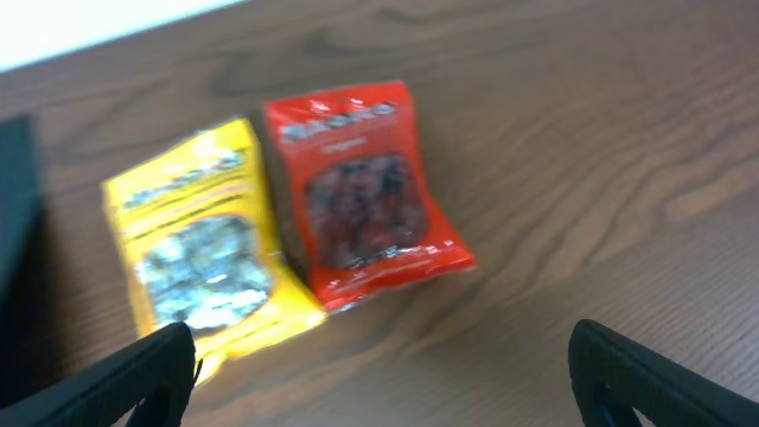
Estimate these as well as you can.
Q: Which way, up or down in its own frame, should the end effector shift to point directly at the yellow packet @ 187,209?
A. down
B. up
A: A
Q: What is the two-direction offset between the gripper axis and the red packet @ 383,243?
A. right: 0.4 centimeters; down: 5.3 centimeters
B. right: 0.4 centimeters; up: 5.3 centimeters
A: A
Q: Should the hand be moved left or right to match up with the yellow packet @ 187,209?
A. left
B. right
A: A
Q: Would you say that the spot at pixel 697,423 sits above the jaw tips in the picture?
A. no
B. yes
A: A
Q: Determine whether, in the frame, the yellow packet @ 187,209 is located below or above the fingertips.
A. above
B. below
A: A
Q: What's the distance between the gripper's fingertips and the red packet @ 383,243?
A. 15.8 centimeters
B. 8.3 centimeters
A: A
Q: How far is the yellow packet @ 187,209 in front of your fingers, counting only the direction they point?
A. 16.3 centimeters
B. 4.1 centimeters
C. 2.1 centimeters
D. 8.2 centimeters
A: A
